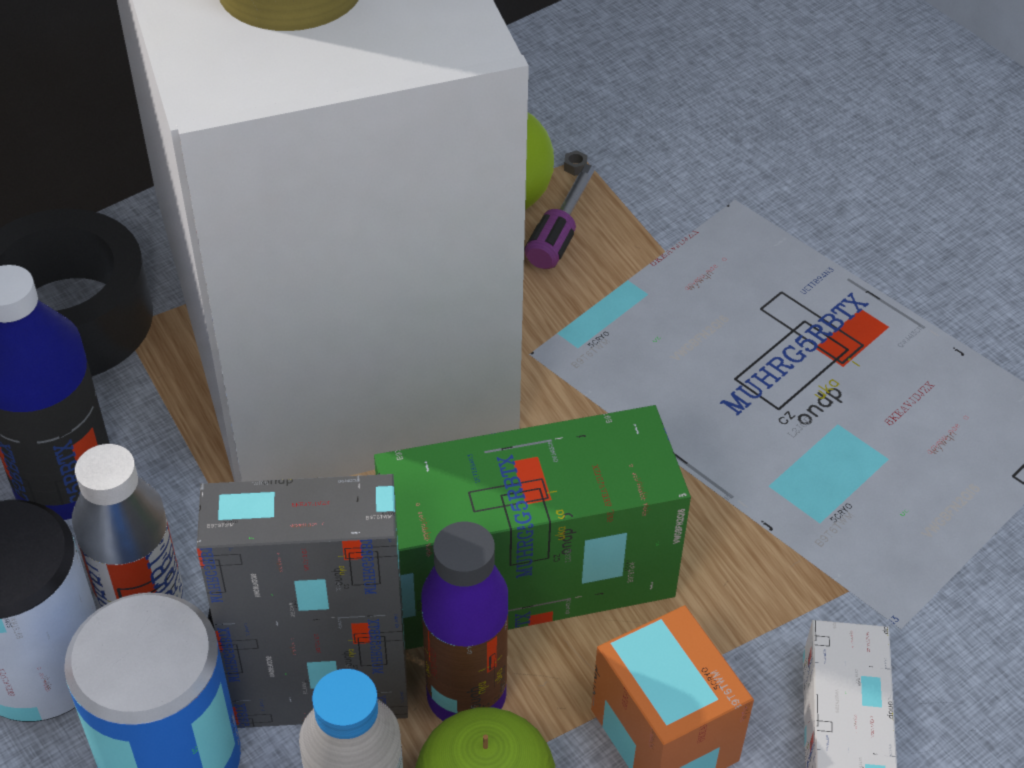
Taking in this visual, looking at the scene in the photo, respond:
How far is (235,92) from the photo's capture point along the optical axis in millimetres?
811

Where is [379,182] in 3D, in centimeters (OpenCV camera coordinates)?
(-6.8, -10.3, 85.2)

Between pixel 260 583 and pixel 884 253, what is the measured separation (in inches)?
21.60

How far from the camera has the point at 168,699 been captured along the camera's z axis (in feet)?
2.61

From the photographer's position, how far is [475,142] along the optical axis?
85.3 centimetres

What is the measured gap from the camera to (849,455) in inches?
40.82

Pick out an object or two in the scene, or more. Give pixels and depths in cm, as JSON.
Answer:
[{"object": "box", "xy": [549, 513], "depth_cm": 88.4}, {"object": "bottle", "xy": [122, 528], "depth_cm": 86.9}]

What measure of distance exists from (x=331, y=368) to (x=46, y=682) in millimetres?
229

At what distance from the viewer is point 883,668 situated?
2.935 ft

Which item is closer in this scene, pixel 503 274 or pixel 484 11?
pixel 484 11

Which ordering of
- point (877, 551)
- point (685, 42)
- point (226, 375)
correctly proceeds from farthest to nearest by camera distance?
point (685, 42) > point (877, 551) > point (226, 375)

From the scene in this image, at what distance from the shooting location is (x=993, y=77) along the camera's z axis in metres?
1.28

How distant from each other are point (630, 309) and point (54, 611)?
44.3 centimetres

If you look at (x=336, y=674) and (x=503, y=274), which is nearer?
(x=336, y=674)

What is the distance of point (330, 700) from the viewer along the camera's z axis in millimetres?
778

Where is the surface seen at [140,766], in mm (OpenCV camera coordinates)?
(-183, 189, 823)

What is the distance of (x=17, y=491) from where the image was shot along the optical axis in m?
0.99

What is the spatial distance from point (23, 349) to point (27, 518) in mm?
97
